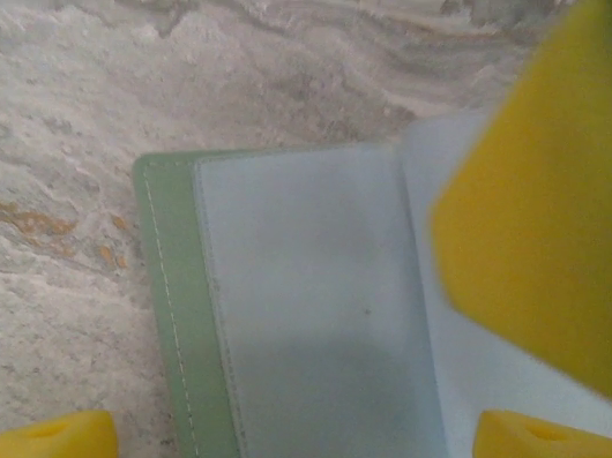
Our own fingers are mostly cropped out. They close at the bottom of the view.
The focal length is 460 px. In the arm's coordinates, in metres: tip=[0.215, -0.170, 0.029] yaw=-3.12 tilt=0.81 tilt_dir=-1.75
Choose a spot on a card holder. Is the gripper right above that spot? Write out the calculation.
Card holder: at (306, 335)
Where the gripper would land: (277, 434)
Gap right in the picture: about 0.009 m
Gap up in the picture: about 0.026 m
Picture right, in the arm's axes = (cos(yaw), sin(yaw)) = (cos(-3.12), sin(-3.12)) = (-1.000, -0.022)
Picture up, in the arm's axes = (-sin(yaw), cos(yaw)) = (0.022, -1.000)
Move = gap right * picture right + gap up * picture up = 0.009 * (-1.000, -0.022) + 0.026 * (0.022, -1.000) = (-0.008, -0.026) m
New position = tip + move = (0.215, -0.170) + (-0.008, -0.026) = (0.207, -0.196) m
Length of the move = sqrt((-0.008)^2 + (-0.026)^2) = 0.027 m
Lined up (within 0.02 m)? 0.027 >= 0.02, so no
